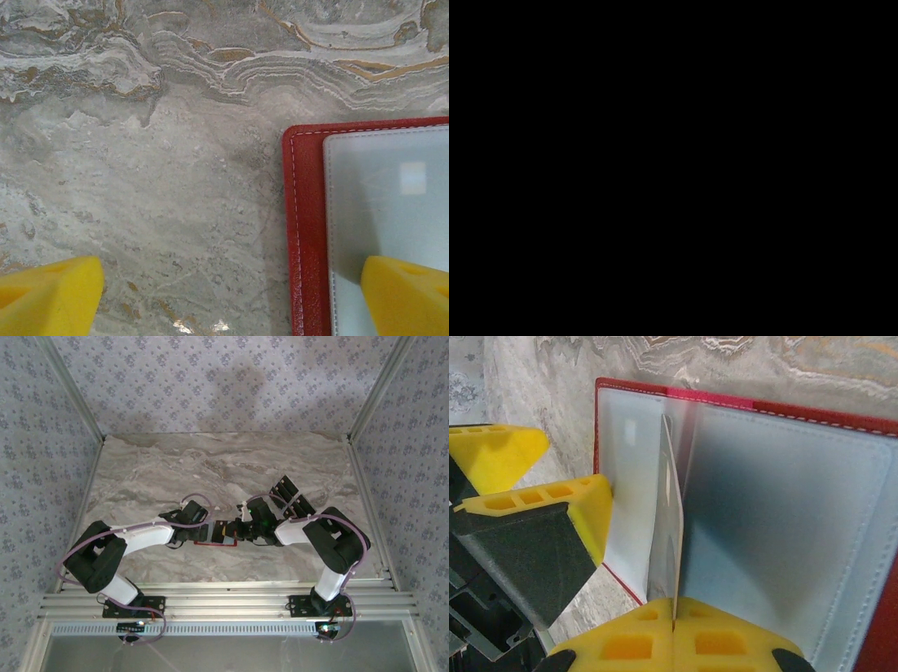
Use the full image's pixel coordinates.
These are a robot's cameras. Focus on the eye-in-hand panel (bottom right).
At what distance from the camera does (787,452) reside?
0.285 ft

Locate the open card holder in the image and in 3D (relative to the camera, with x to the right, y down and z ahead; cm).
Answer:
(791,519), at (3.3, 0.4, 8.8)

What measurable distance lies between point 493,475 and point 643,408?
0.132 meters

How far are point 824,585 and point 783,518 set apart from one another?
20mm

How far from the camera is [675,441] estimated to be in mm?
119

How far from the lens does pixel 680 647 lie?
66 mm

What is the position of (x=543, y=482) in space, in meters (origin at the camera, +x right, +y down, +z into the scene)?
(-0.117, -0.019, 0.284)

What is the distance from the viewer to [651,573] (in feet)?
0.470

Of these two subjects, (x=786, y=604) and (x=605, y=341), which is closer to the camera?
(x=786, y=604)

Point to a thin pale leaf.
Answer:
[670,502]

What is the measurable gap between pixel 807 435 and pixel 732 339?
1.63 inches

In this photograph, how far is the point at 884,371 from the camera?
2.66 inches

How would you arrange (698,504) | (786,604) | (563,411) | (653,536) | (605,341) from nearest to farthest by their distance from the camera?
(786,604)
(698,504)
(653,536)
(605,341)
(563,411)

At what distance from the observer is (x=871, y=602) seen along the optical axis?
0.246 ft

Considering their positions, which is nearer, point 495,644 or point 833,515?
point 833,515

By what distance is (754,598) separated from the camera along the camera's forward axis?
10.1cm

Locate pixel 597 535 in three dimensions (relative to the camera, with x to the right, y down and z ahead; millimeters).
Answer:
(-33, 13, 137)

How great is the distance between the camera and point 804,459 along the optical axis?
8.4cm

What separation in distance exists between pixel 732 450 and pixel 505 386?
37.5cm
